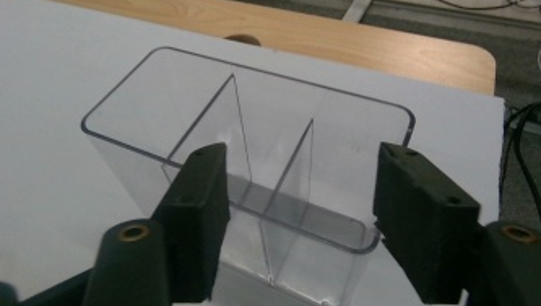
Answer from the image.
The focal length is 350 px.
The range offset of the organizer near x=252, y=129 beyond the point at x=96, y=284 is 5 inches.
The distance between the lens and the point at x=432, y=267 is 3 inches.
Looking at the point at x=533, y=171 and the point at x=473, y=2, what sits nearer the lens is the point at x=533, y=171.
The straight-line distance between the point at x=533, y=171 and the organizer near x=252, y=129 is 43 inches.
Between the point at x=345, y=157 and the point at x=350, y=231, the one closer to the camera is the point at x=345, y=157.
